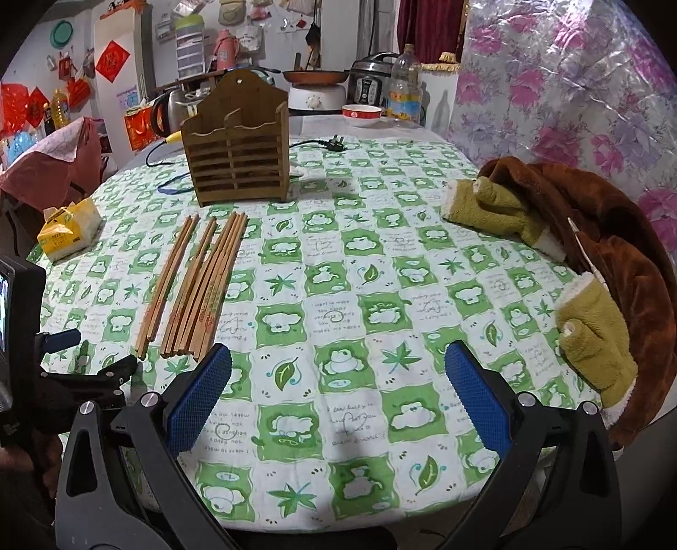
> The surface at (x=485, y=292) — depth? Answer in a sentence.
Looking through the camera, the surface at (x=485, y=292) is about 24.4 centimeters away.
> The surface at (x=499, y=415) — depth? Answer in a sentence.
Looking through the camera, the surface at (x=499, y=415) is about 6.2 centimeters away.
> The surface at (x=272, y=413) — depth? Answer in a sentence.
Looking through the camera, the surface at (x=272, y=413) is about 16.1 centimeters away.
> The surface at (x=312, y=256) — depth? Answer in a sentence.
Looking through the camera, the surface at (x=312, y=256) is about 27.7 centimeters away.
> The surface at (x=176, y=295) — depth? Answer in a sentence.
Looking through the camera, the surface at (x=176, y=295) is about 23.3 centimeters away.
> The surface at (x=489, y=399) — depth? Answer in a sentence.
Looking through the camera, the surface at (x=489, y=399) is about 7.1 centimeters away.
